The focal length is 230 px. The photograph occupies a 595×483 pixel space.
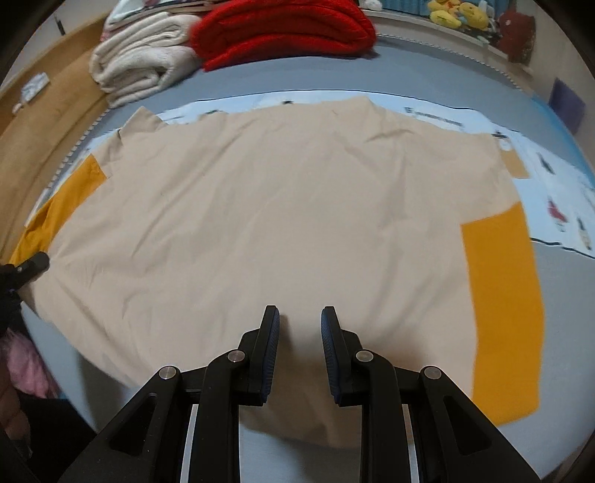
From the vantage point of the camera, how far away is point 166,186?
19.9cm

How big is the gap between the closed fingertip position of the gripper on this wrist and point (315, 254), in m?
0.04

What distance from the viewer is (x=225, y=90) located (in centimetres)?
44.3

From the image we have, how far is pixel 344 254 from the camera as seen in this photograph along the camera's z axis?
0.15 meters

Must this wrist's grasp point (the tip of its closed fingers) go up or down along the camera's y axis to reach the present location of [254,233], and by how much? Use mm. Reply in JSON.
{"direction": "up", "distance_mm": 50}

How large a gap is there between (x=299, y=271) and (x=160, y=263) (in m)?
0.11

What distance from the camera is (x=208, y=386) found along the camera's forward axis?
6.1 cm

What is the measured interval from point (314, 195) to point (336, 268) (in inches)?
2.39

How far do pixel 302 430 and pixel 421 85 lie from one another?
641mm

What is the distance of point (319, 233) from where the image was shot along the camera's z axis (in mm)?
159

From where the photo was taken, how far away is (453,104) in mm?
334

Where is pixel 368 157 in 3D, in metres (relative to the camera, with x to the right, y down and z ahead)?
(0.062, -0.084, 0.184)

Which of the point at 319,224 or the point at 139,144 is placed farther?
the point at 139,144

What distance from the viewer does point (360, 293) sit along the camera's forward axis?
0.14 metres

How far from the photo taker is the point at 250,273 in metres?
0.15

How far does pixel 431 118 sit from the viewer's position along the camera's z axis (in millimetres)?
311

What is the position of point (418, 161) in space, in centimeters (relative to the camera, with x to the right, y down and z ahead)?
(11.4, -8.6, 18.4)

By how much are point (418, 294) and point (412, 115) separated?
0.35 m

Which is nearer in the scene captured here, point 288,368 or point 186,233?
point 288,368

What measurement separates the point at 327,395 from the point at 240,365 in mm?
65

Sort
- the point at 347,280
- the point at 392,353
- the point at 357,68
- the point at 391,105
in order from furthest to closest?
the point at 357,68
the point at 391,105
the point at 347,280
the point at 392,353

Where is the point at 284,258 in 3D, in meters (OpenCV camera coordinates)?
(-0.009, 0.004, 0.153)

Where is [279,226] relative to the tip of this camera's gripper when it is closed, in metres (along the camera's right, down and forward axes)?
(-0.015, -0.055, 0.035)

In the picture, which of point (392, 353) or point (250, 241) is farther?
point (250, 241)

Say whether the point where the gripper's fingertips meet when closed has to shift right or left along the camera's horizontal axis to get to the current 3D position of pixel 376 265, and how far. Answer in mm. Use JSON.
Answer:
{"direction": "right", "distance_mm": 51}

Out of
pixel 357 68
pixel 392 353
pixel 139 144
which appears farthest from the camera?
pixel 357 68

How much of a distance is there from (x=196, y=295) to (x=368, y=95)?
1.472ft
